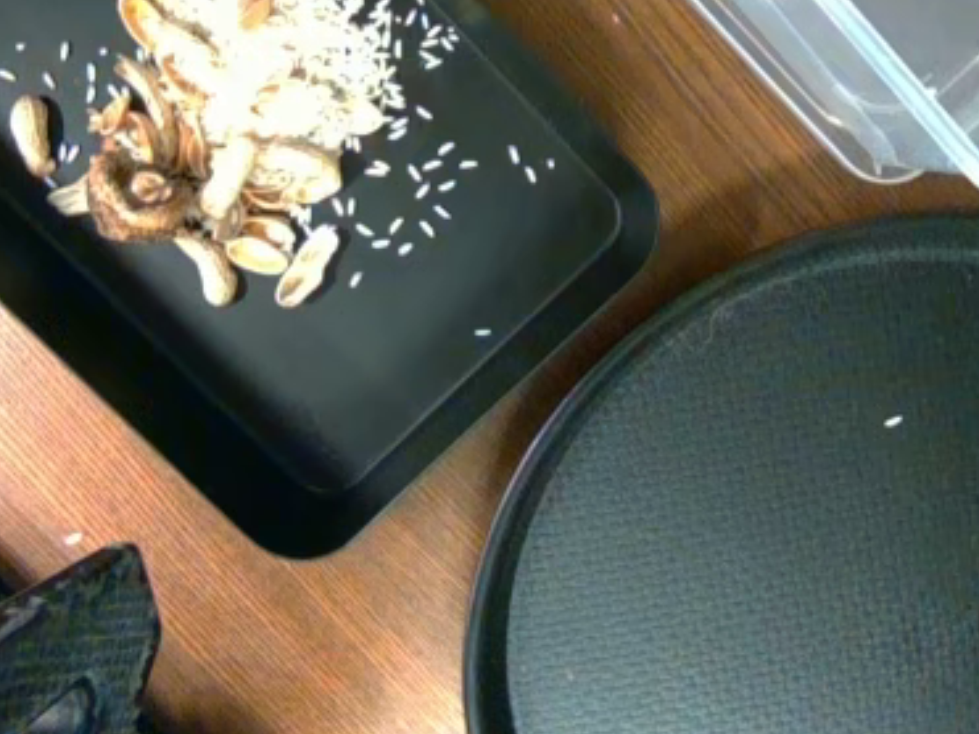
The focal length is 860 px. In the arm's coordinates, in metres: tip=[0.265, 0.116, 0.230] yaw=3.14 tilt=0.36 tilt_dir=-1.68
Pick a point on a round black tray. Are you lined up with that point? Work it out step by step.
Round black tray: pixel (935, 386)
Going straight down, the gripper lands at: (550, 316)
Error right in the picture: about 0.154 m
Error up in the picture: about -0.030 m
Picture right, in the arm's axes = (cos(yaw), sin(yaw)) = (cos(3.14), sin(3.14)) = (-1.000, 0.002)
Picture up, in the arm's axes = (-sin(yaw), cos(yaw)) = (-0.002, -1.000)
Move = error right * picture right + error up * picture up = 0.154 * (-1.000, 0.002) + (-0.030) * (-0.002, -1.000) = (-0.154, 0.030) m
Goal = tip + move = (0.265, 0.116) + (-0.154, 0.030) = (0.111, 0.146) m
Distance to move = sqrt((-0.154)^2 + 0.030^2) = 0.157 m
Lined up (within 0.02 m)? 0.157 >= 0.02, so no
